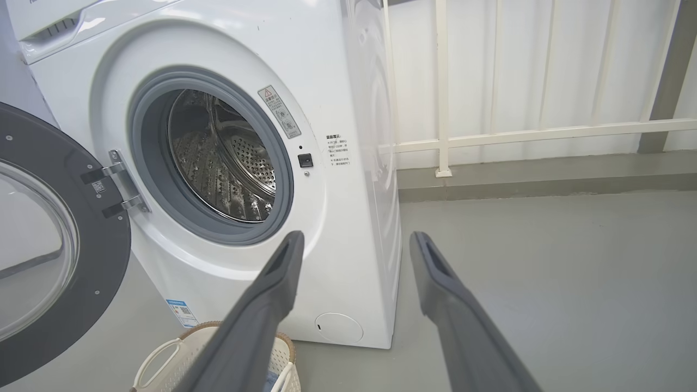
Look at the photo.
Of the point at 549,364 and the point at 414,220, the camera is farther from the point at 414,220.
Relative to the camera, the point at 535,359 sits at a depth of 518 mm.
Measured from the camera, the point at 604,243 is 778 mm away.
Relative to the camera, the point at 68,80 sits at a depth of 424 mm.
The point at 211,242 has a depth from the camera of 557 mm.
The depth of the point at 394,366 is 554 mm.
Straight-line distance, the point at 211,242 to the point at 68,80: 375 mm.
